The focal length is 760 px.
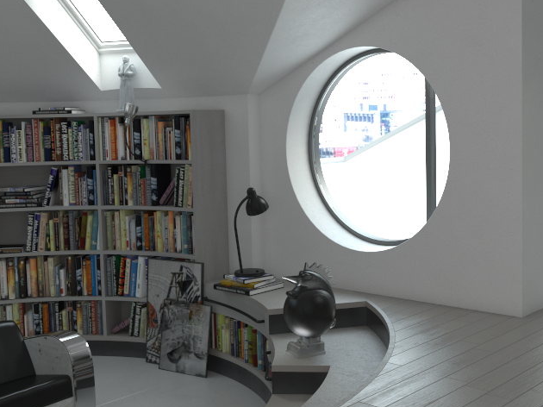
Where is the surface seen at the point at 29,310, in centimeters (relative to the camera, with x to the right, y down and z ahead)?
(-207, 92, 669)

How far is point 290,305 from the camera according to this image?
459 cm

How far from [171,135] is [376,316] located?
2281 millimetres

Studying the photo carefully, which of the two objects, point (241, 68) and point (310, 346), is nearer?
point (310, 346)

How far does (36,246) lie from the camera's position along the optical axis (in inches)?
259

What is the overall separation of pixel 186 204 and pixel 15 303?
1.74 metres

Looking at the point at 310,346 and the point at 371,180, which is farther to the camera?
the point at 371,180

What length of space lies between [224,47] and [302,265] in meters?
1.76

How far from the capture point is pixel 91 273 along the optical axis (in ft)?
21.6

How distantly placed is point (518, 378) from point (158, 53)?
12.1ft

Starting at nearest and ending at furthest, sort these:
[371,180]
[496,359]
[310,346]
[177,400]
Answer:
[496,359]
[310,346]
[177,400]
[371,180]

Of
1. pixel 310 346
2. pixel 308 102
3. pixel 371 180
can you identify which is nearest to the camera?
pixel 310 346

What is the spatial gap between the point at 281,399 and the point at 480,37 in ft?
8.26

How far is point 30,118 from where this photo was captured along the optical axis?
6.73 m

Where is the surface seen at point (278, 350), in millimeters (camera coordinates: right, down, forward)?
(47, 915, 4784)

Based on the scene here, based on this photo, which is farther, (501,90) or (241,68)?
(241,68)

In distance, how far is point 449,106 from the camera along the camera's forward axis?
16.1 ft

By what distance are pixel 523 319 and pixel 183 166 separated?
289 centimetres

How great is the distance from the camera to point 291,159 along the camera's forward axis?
6000 mm

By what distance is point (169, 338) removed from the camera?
20.2ft

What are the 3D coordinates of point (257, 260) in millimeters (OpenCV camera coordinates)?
(-112, 461, 6181)

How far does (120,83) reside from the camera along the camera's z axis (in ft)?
21.0

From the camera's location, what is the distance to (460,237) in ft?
16.2
